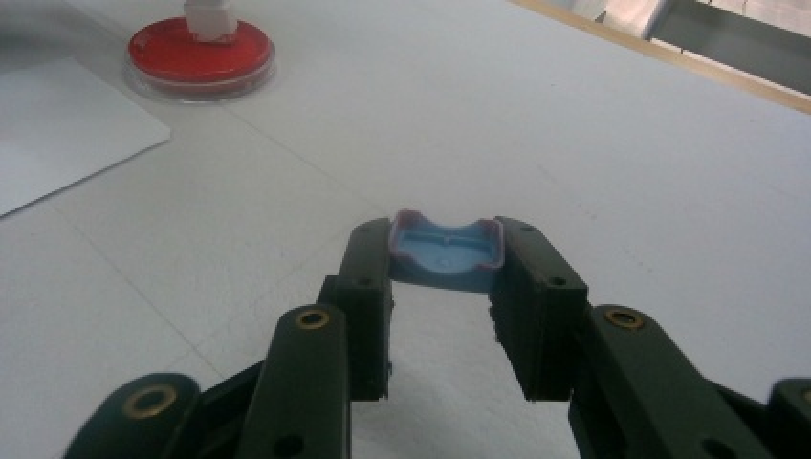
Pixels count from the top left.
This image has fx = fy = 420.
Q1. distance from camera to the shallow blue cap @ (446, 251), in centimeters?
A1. ~8.4 cm

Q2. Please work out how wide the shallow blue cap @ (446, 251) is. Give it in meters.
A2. ~0.013 m

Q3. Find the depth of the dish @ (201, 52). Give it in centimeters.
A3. ~23.5 cm

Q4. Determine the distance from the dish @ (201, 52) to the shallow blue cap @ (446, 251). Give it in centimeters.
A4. ~22.2 cm

